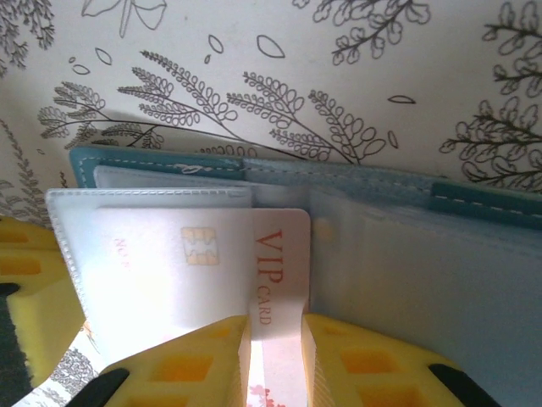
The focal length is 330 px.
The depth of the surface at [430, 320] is 2.7 inches.
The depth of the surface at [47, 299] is 3.6 inches.
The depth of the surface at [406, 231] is 2.6 inches.
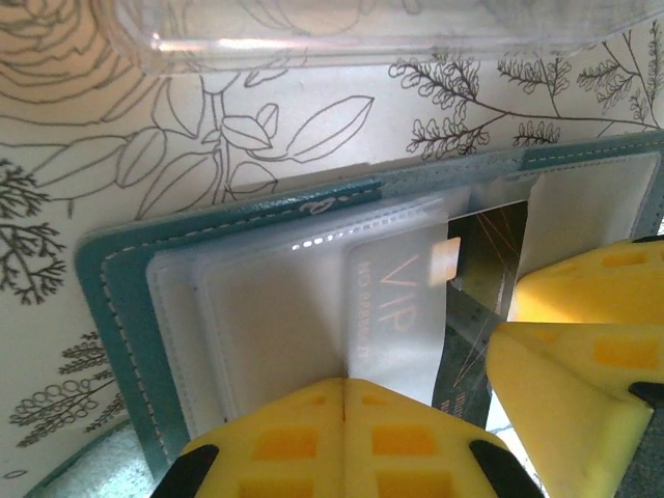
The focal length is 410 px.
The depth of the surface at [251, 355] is 3.2 inches.
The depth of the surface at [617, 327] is 3.2 inches.
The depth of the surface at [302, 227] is 3.1 inches.
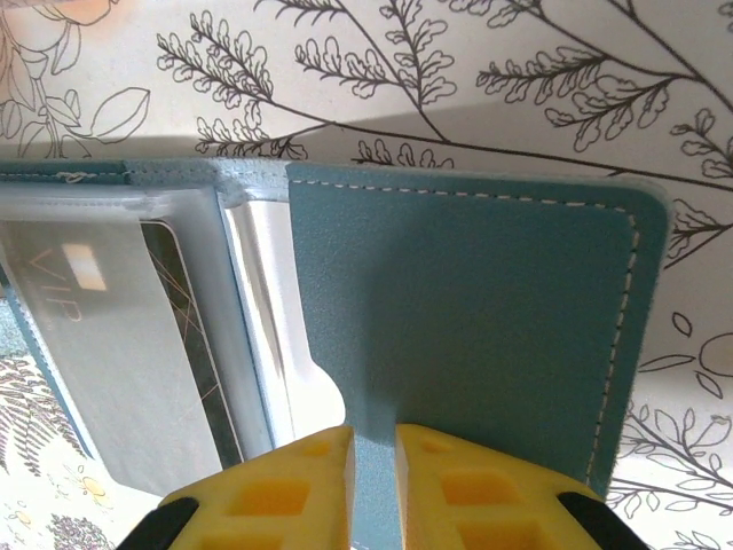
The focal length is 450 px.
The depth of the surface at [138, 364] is 4.2 inches.
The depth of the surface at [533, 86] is 2.6 inches.
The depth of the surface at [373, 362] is 3.4 inches.
